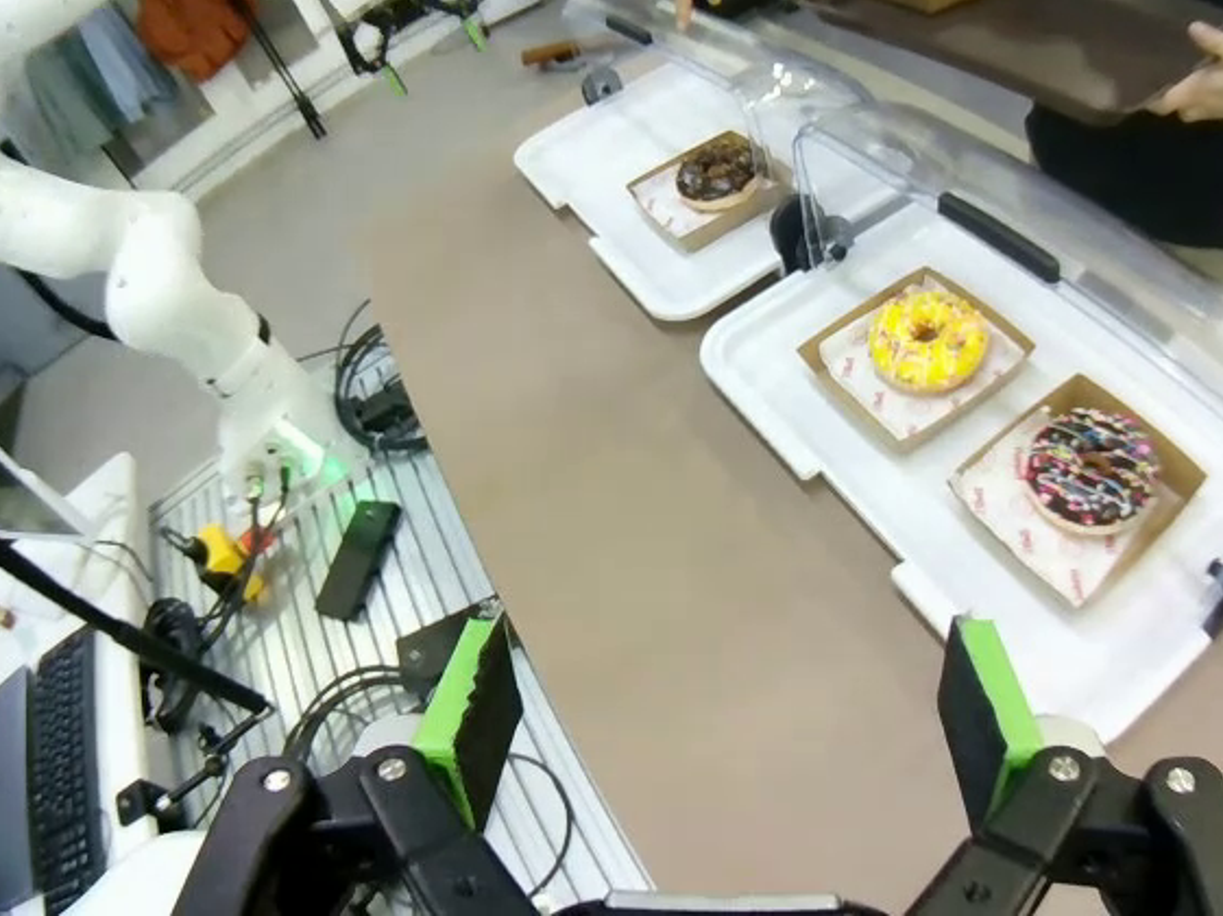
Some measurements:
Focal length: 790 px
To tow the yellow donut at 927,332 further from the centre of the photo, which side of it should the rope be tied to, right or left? right
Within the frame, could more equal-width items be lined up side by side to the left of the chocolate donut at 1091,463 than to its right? yes
